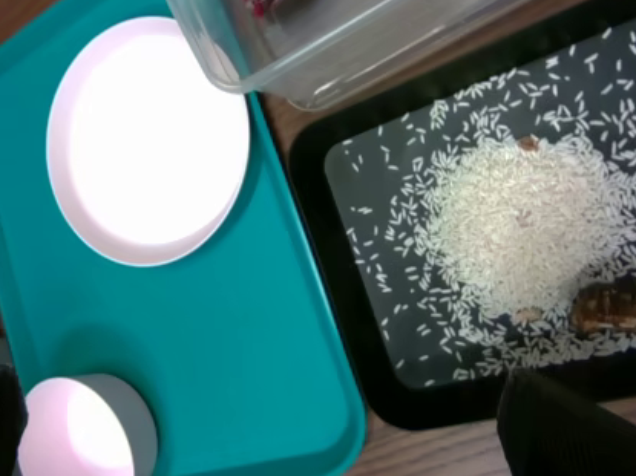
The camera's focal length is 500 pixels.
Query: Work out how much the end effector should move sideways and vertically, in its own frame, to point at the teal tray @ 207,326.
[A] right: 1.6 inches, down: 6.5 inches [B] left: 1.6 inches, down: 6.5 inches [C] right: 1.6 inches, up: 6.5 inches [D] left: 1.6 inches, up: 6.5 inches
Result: [B] left: 1.6 inches, down: 6.5 inches
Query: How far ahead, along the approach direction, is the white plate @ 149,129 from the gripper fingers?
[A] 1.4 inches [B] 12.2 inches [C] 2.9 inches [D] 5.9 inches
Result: [B] 12.2 inches
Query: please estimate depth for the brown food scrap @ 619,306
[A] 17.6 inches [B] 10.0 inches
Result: [B] 10.0 inches
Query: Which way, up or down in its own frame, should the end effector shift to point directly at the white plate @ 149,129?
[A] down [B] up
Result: [A] down
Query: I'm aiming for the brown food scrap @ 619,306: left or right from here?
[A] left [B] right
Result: [B] right
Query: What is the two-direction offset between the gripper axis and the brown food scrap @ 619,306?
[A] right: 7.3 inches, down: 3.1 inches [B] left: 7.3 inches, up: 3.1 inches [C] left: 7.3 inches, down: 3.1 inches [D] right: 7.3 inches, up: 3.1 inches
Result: [A] right: 7.3 inches, down: 3.1 inches
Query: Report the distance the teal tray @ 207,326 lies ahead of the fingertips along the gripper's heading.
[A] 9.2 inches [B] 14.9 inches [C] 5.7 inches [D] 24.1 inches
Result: [A] 9.2 inches
